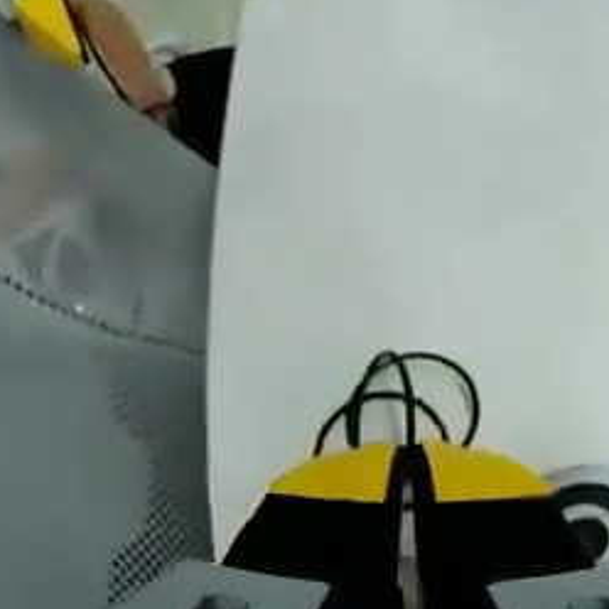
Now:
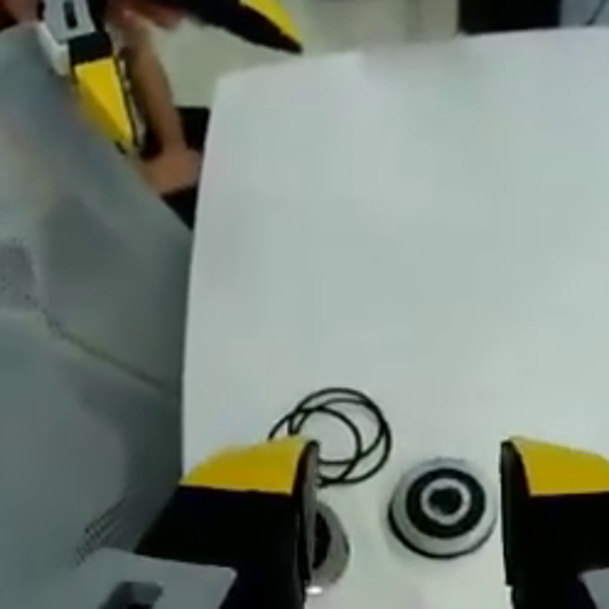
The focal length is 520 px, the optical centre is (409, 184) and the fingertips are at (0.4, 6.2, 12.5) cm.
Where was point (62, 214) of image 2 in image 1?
[54, 182]
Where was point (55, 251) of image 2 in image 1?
[50, 225]
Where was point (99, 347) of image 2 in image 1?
[117, 322]
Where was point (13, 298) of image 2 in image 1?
out of view
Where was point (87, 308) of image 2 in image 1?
[93, 284]
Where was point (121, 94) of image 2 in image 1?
[66, 13]
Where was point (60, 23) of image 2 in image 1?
out of view
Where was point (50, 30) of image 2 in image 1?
out of view
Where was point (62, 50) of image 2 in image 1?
out of view
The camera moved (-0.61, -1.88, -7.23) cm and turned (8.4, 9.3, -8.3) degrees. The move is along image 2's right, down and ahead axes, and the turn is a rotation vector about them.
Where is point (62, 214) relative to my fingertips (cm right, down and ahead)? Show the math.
In image 1: (54, 182)
Lens distortion: significant, but it mostly cancels in the depth
With the camera's turn undone = (54, 182) rotated by (-8.4, -9.3, 8.3) degrees = (-89, 198)
Shift in x = -89 - 62 = -151 px
Pixels from centre = -89 - 409 = -498 px
Depth = (focal length * move right - pixels from centre * move ahead) / shift = (520 * (-0.61) - (-498) * (-7.23)) / (-151) = (-317.2 - 3600.54) / (-151) = -3917.74 / (-151) = 25.9 cm
Right of the camera ~ -20.6 cm
Down from the camera ~ 1.8 cm
From the fingertips = (right, down, depth) - fingertips = (-20.6, 1.8, 25.9) - (0.4, 6.2, 12.5) = (-21.0, -4.4, 13.4) cm
Between the fingers? no
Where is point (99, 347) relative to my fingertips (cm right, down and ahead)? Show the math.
In image 1: (117, 322)
Lens distortion: significant, but it mostly cancels in the depth
With the camera's turn undone = (117, 322) rotated by (-8.4, -9.3, 8.3) degrees = (-52, 371)
Shift in x = -52 - 99 = -151 px
Pixels from centre = -52 - 409 = -461 px
Depth = (focal length * move right - pixels from centre * move ahead) / shift = (520 * (-0.61) - (-461) * (-7.23)) / (-151) = (-317.2 - 3333.03) / (-151) = -3650.23 / (-151) = 24.2 cm
Right of the camera ~ -17.3 cm
Down from the camera ~ 9.1 cm
From the fingertips = (right, down, depth) - fingertips = (-17.3, 9.1, 24.2) - (0.4, 6.2, 12.5) = (-17.7, 2.9, 11.7) cm
Between the fingers? no
